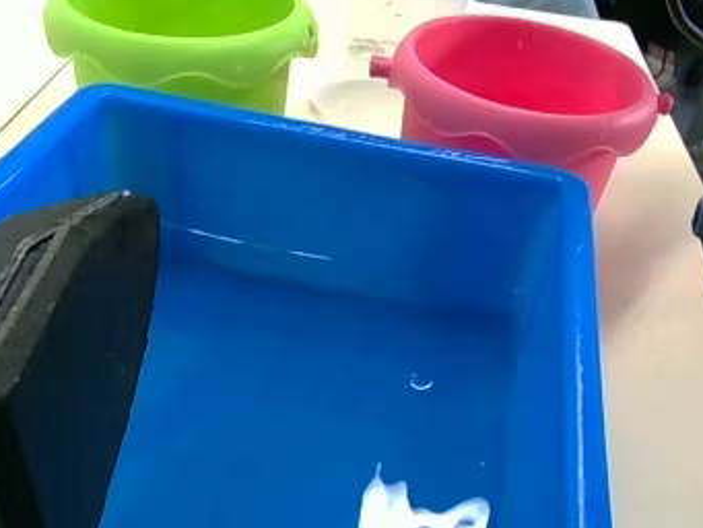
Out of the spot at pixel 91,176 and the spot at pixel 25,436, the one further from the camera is the spot at pixel 91,176.
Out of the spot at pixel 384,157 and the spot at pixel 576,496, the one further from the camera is the spot at pixel 384,157.
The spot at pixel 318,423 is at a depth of 269 millimeters.
